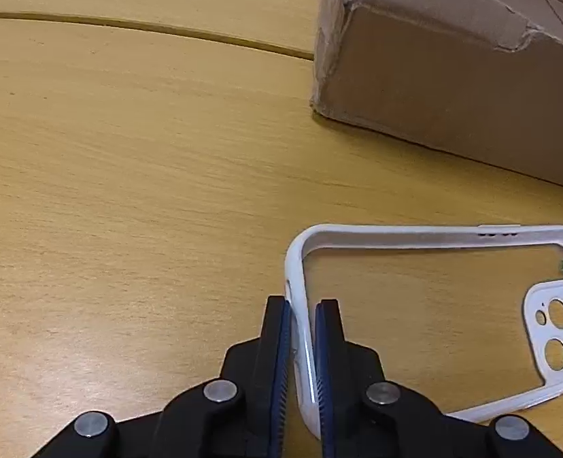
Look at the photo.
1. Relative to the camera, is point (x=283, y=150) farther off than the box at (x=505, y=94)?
yes
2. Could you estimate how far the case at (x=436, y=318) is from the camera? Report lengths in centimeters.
15.1 centimeters
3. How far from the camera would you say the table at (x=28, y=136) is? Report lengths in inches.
6.3 inches
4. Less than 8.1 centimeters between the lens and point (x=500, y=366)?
no
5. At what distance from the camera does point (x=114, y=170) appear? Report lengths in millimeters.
160 millimeters
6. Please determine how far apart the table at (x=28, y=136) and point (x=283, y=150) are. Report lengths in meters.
0.117 meters
